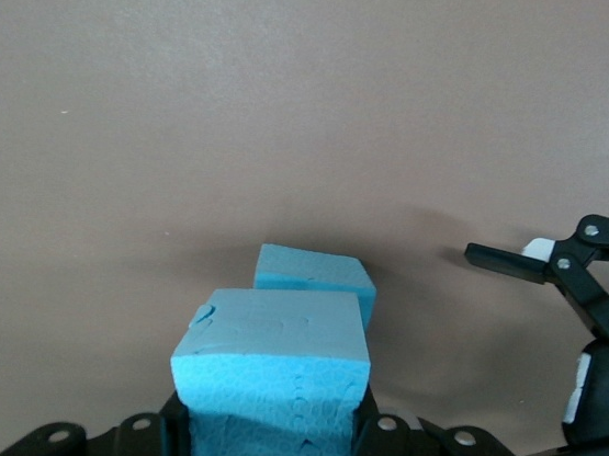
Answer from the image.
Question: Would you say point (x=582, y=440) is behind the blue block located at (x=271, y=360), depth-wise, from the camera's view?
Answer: yes

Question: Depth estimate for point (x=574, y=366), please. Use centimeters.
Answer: approx. 28.6 centimeters

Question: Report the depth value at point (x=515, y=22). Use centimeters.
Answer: approx. 24.1 centimeters

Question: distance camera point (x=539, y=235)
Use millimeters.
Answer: approx. 267 millimeters

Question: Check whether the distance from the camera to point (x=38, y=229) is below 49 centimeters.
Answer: yes

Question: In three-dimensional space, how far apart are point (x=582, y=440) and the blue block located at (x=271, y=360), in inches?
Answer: approx. 5.2 inches

